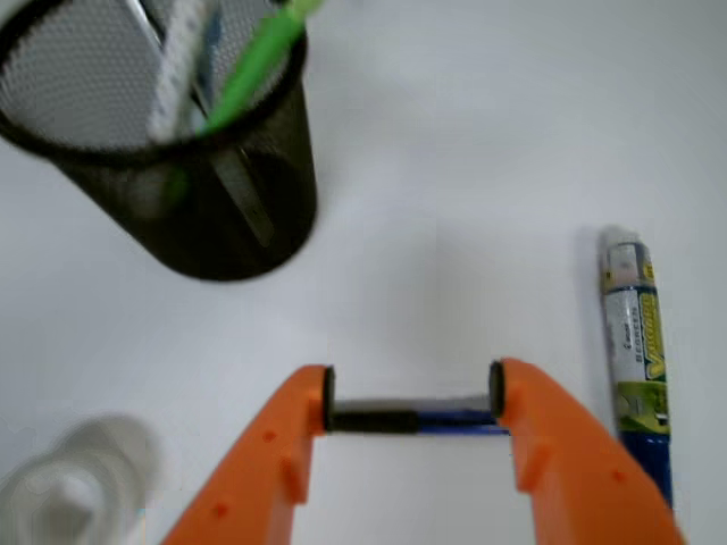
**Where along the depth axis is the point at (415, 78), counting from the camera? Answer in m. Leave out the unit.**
0.250

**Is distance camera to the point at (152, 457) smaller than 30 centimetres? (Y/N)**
Y

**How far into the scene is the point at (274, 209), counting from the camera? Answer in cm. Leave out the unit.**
15.0

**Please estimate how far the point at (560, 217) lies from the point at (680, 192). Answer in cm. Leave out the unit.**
8.0

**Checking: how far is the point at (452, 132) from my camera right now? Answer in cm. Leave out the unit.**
23.4

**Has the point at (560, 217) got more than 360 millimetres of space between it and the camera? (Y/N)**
N

